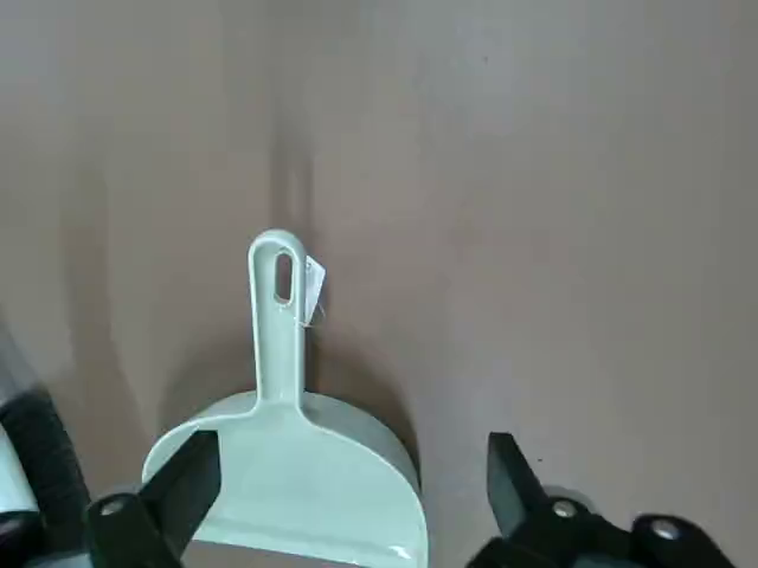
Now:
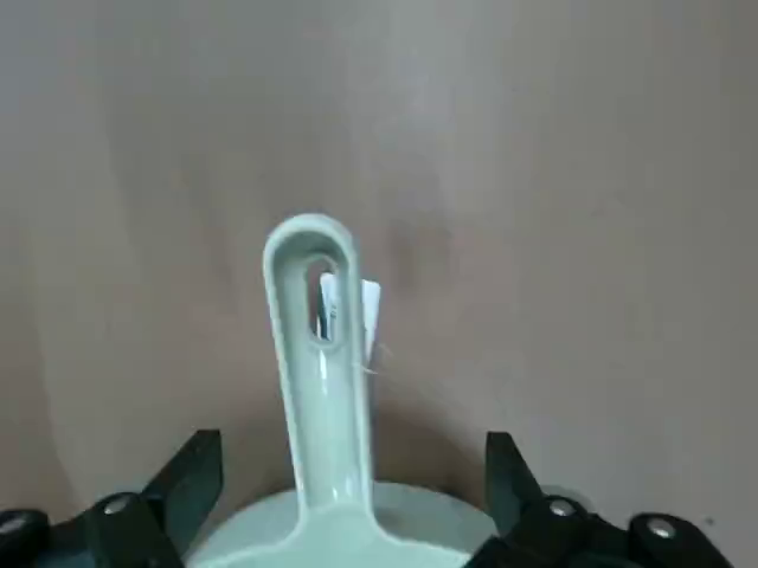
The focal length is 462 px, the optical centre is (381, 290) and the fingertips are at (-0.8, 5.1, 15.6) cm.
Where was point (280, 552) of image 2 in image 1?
[241, 418]
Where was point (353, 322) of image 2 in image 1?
[297, 297]
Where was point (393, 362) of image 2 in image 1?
[334, 320]
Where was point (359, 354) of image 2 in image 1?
[299, 315]
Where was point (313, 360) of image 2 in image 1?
[274, 312]
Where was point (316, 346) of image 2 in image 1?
[277, 304]
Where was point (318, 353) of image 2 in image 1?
[277, 308]
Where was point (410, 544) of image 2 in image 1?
[323, 430]
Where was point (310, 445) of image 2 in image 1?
[268, 361]
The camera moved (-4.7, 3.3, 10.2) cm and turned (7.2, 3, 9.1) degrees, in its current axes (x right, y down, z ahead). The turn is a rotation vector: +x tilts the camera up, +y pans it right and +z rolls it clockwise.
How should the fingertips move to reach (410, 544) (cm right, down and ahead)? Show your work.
Match in image 1: (323, 430)
Lens distortion: small
With the camera's turn undone = (323, 430) rotated by (-7.2, -3, -9.1) degrees = (324, 507)
Disparity in x = 324 - 410 = -86 px
Pixels from centre = 324 - 381 = -57 px
Depth = (focal length * move right - pixels from centre * move ahead) / disparity = (462 * (-4.7) - (-57) * 10.2) / (-86) = (-2171.4 - (-581.4)) / (-86) = -1590 / (-86) = 18.5 cm
Right of the camera = (x - centre x) * depth / focal length = (410 - 381) * 18.5 / 462 = 1.2 cm
Down from the camera = (y - centre y) * depth / focal length = (544 - 290) * 18.5 / 462 = 10.2 cm
Offset = (right, down, depth) - fingertips = (1.2, 10.2, 18.5) - (-0.8, 5.1, 15.6) = (2.0, 5.1, 2.9) cm
Is that point where the fingertips would close? no
